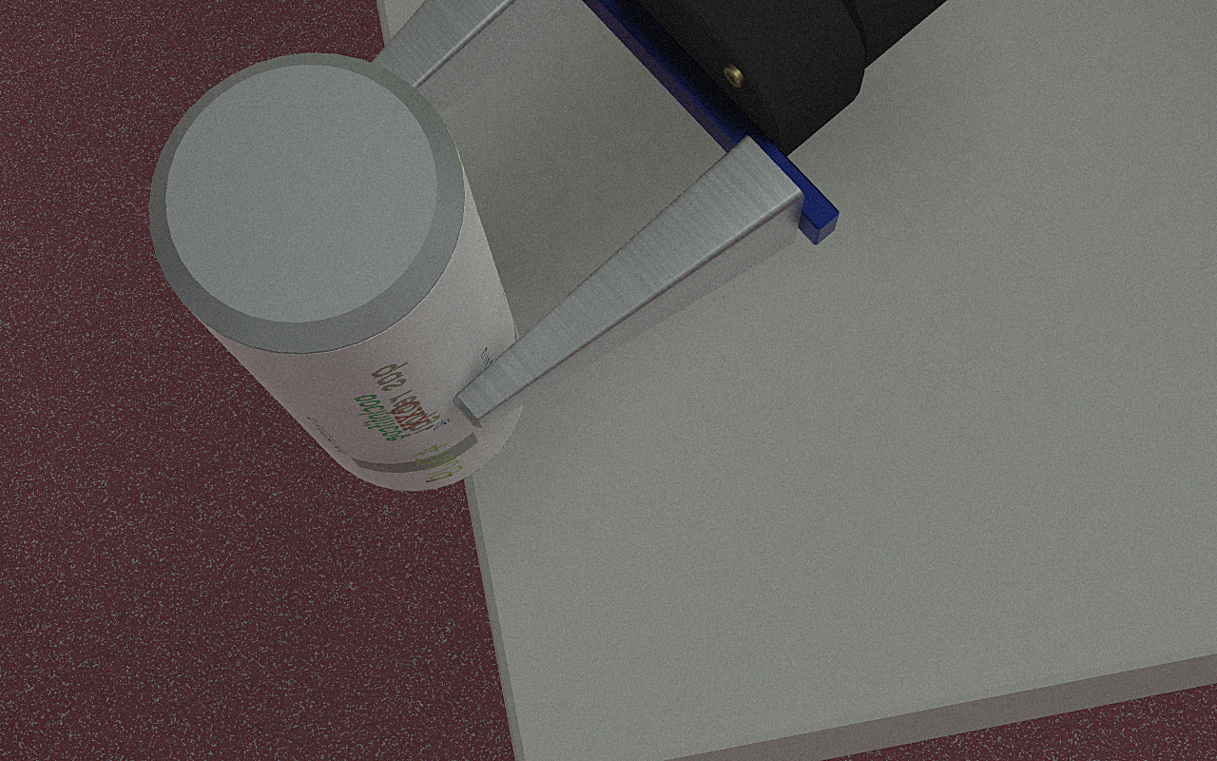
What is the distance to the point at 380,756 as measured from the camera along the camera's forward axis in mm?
1320

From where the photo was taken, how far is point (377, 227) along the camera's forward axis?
0.282 metres

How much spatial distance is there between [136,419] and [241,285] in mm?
1249

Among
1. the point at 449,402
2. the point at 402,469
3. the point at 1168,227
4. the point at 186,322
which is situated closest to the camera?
the point at 449,402

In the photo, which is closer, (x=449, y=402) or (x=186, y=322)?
(x=449, y=402)

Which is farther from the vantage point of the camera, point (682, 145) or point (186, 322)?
point (186, 322)

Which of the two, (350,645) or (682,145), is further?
(350,645)

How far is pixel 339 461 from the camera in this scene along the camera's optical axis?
0.393 metres

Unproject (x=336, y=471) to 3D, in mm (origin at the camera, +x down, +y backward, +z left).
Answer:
(77, -1455, 230)

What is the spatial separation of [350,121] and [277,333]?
0.124 feet

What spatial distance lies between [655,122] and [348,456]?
0.276 meters

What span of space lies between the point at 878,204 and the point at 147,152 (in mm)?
1183

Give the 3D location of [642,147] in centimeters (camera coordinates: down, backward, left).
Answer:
(-8.2, -60.8, -1.2)

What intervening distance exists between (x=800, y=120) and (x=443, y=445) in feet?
0.331

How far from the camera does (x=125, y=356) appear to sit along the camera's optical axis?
151.5 centimetres

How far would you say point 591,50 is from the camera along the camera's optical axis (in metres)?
0.632

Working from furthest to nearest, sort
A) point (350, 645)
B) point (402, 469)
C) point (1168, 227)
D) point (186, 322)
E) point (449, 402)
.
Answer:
point (186, 322) > point (350, 645) > point (1168, 227) > point (402, 469) > point (449, 402)

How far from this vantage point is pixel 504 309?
35.4cm

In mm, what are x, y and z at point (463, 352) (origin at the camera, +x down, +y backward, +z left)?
(-5, -325, 27)

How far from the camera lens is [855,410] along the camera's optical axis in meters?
0.550

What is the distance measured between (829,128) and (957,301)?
8.4 cm

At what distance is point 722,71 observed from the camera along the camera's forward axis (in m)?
0.345

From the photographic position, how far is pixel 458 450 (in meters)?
0.377
